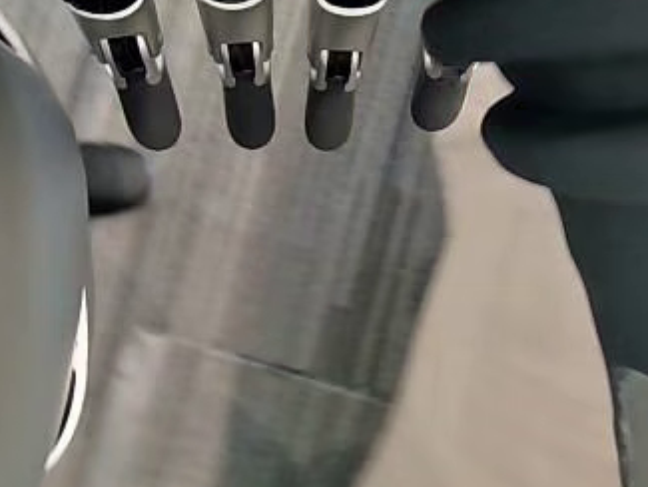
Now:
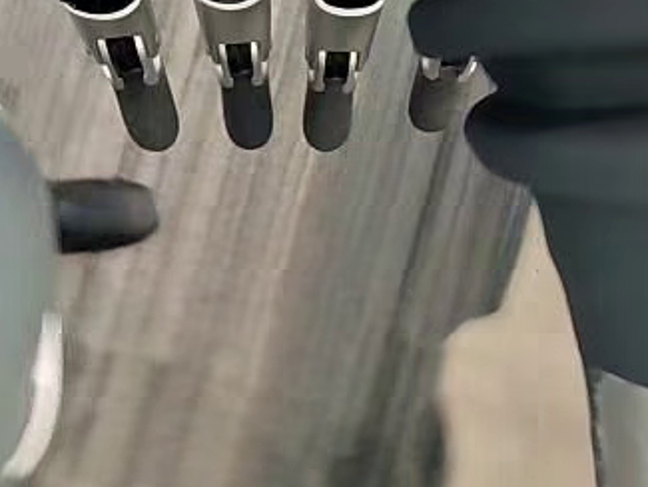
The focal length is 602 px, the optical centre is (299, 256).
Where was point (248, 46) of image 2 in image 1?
on the gripper
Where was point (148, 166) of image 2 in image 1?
hidden
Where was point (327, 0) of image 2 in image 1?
on the gripper
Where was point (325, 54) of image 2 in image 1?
on the gripper
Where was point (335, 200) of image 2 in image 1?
hidden
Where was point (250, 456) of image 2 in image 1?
[232, 392]
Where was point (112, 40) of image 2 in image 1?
on the gripper
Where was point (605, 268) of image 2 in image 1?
on the gripper
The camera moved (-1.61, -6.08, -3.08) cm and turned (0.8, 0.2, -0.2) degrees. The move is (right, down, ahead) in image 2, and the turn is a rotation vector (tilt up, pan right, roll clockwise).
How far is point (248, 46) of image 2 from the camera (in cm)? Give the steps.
Match in image 1: it moves with the camera, so can't triangulate
Estimated depth ≈ 16.0 cm
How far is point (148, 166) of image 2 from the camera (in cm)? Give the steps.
Match in image 1: hidden, so can't triangulate
Estimated depth ≈ 57.4 cm
